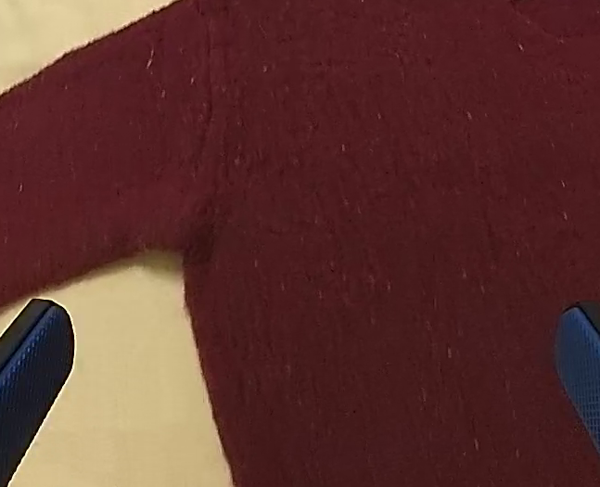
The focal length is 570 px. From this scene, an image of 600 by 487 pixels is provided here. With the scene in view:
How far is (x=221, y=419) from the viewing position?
0.260 meters

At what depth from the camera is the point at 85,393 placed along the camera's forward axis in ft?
0.908

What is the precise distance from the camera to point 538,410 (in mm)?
238

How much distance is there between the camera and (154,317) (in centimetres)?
28.2

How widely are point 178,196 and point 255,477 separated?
0.144m

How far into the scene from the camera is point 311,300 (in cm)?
26.8

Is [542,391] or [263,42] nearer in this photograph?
[542,391]

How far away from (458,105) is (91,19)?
24.7cm

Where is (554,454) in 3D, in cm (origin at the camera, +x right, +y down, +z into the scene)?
(11.4, 10.2, 23.1)

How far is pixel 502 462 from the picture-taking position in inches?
9.24

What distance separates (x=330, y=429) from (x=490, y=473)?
2.98 inches

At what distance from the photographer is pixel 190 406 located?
0.267 metres

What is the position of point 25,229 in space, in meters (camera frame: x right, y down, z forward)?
(-0.156, -0.003, 0.299)

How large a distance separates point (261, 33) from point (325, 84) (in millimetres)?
51

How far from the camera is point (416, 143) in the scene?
28.1 cm

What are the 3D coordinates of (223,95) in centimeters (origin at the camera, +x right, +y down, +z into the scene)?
(-4.2, -8.0, 30.1)

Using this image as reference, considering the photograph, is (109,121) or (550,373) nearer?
(550,373)

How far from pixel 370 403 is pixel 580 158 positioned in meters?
0.160

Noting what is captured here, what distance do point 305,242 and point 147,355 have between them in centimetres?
9.8

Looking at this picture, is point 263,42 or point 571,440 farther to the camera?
point 263,42

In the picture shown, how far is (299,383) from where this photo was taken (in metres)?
0.259
